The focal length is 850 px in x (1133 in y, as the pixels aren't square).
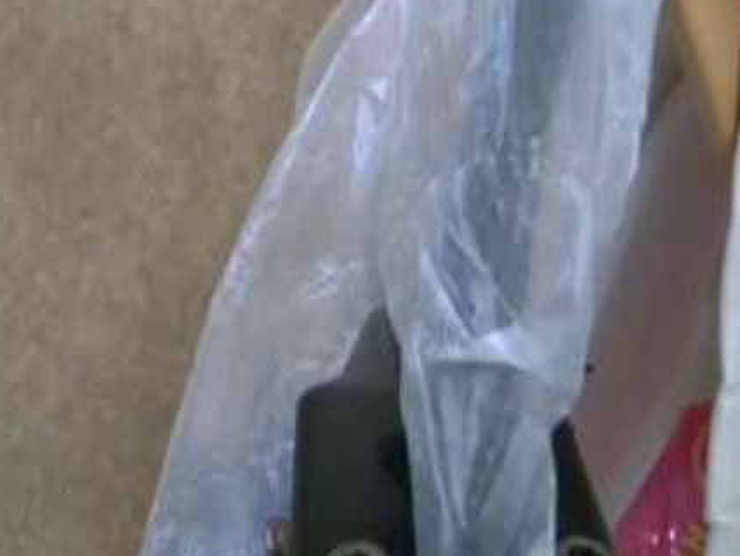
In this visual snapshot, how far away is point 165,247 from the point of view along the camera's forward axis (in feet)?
1.615

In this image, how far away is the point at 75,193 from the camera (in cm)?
49.2

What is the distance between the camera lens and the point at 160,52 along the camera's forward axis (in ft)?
1.801

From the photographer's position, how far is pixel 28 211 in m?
0.480

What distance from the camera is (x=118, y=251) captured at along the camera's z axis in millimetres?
483

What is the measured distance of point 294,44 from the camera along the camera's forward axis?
0.579m

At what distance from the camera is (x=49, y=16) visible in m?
0.540

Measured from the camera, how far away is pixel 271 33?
579 millimetres
